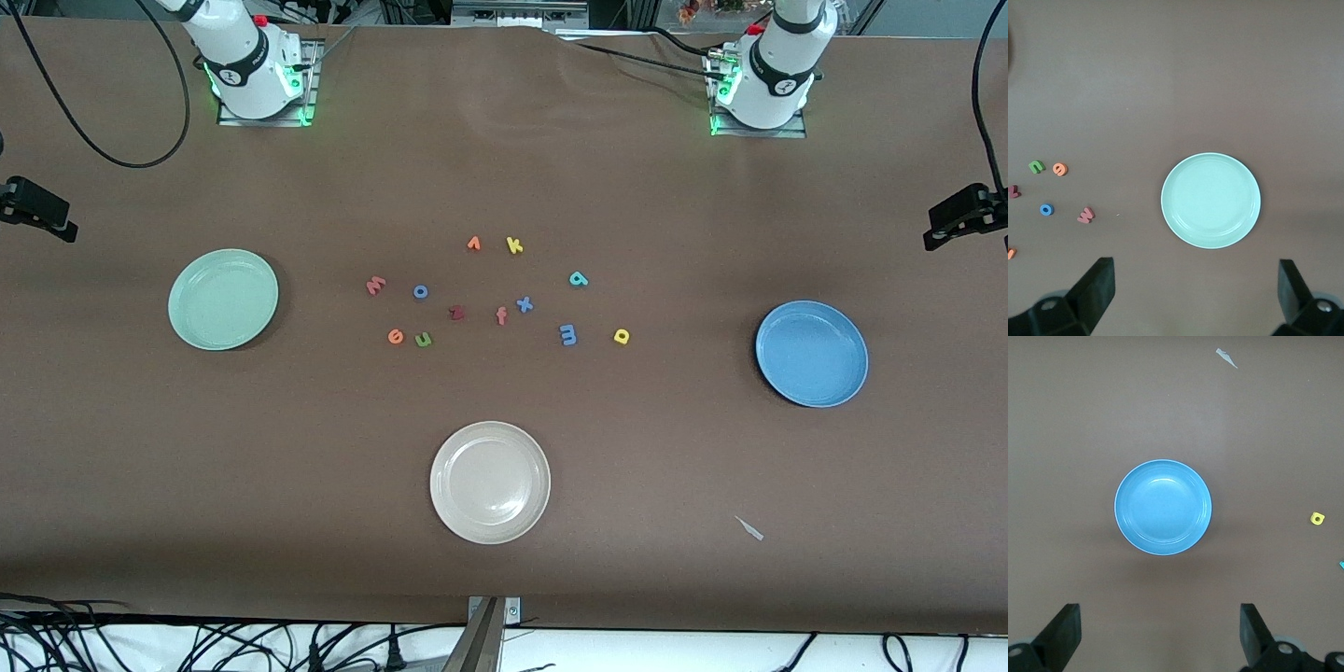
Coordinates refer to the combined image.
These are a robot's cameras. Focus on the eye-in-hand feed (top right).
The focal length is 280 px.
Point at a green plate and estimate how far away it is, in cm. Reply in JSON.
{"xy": [1211, 199], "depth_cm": 57.4}
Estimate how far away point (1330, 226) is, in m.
0.577
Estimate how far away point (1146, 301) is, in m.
0.624
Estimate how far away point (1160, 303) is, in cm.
62.3
